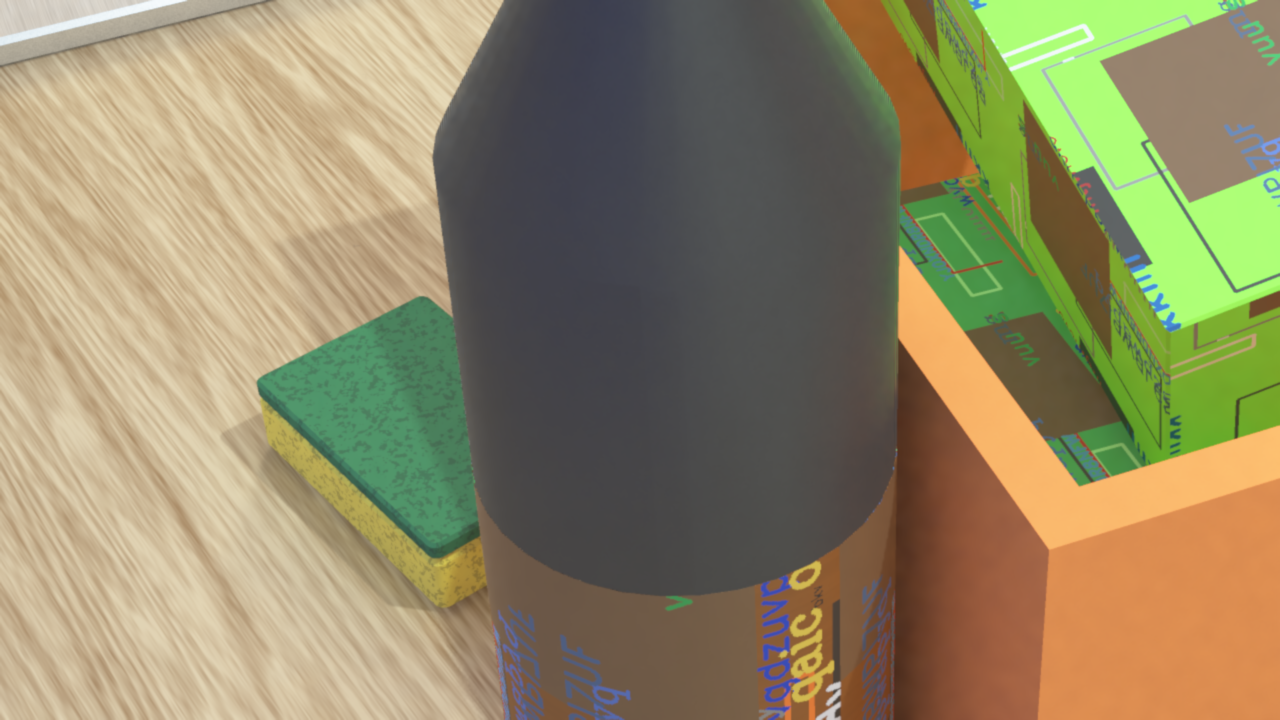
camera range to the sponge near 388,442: 74 cm
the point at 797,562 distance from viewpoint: 51 cm
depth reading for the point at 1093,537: 49 cm
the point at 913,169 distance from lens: 81 cm
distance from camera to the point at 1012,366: 67 cm
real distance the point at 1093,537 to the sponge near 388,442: 29 cm
